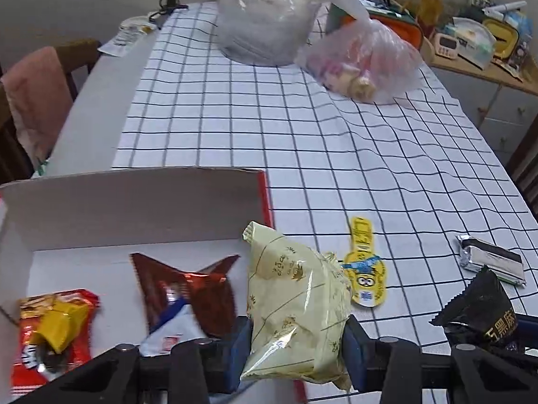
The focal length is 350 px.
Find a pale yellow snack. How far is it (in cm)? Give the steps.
Location: (300, 290)
Edges: (247, 305), (350, 306)
Span in the image = sqrt((350 - 247)^2 + (306 - 305)^2) = 103 px
Actual span ≈ 4.3 cm
Distance = focal length * actual span / span in the image = 350 * 4.3 / 103 = 14.6 cm
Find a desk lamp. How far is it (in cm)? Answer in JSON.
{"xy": [169, 1], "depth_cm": 68.7}
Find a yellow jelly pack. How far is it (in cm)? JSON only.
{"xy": [363, 265], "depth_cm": 39.7}
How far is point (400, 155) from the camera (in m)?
0.544
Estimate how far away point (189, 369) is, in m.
0.083
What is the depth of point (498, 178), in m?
0.572
